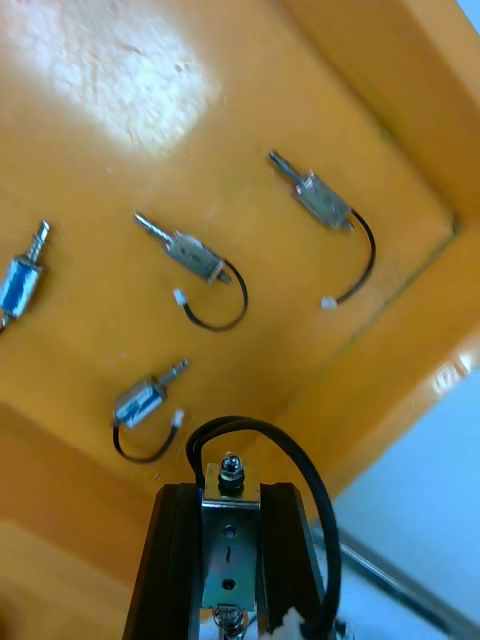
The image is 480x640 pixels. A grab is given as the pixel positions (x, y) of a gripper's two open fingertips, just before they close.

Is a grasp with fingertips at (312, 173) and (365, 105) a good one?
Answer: No

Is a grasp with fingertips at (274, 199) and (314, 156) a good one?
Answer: Yes

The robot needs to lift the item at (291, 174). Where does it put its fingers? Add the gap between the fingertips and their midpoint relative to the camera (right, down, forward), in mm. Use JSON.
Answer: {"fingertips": [[282, 215], [323, 160]], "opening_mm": 37, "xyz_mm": [41, -68, 219]}

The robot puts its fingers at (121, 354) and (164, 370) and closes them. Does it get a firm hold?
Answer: No

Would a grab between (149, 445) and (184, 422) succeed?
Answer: No

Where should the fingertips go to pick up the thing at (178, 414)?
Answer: [[146, 427], [186, 440]]

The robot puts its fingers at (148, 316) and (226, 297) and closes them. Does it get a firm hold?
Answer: Yes

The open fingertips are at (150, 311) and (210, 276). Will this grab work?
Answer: No

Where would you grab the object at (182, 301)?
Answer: [[169, 318], [208, 294]]

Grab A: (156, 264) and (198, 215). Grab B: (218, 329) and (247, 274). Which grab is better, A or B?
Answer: A

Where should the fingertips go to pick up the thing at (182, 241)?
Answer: [[160, 271], [195, 215]]

